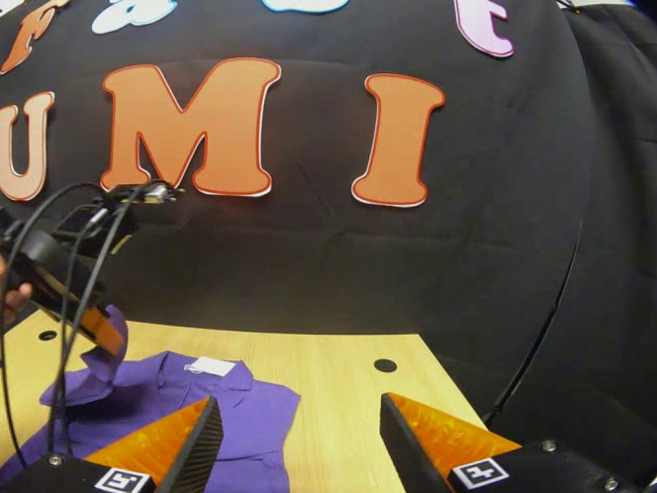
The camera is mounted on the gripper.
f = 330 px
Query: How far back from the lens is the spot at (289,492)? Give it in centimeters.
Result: about 29.5 cm
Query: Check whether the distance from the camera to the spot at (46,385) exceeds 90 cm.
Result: no
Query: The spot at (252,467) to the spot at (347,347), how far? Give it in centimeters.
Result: about 43.9 cm
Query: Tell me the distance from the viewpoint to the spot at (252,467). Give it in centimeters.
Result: about 33.2 cm
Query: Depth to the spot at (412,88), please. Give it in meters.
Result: about 0.524 m
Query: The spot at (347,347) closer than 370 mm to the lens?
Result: no
